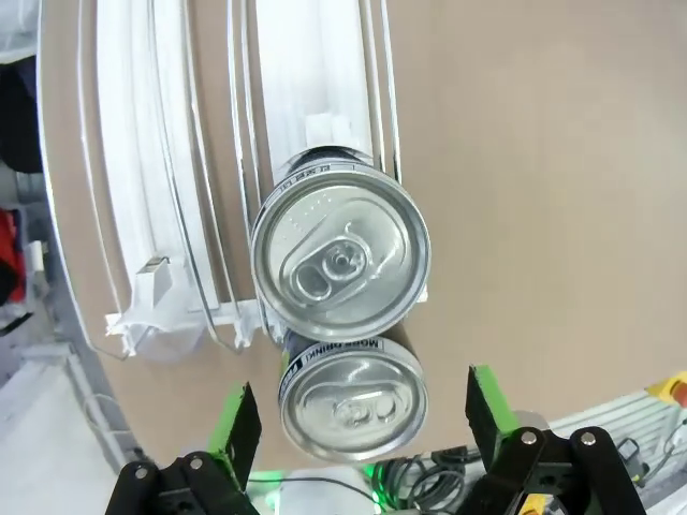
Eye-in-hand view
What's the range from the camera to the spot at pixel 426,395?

5.2 inches or so.

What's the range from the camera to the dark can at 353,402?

5.2 inches or so.

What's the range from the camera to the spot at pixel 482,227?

10.7 inches or so.

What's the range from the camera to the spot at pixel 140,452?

56.5 inches or so.

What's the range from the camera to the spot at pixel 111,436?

55.0 inches or so.

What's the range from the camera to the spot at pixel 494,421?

4.1 inches or so.

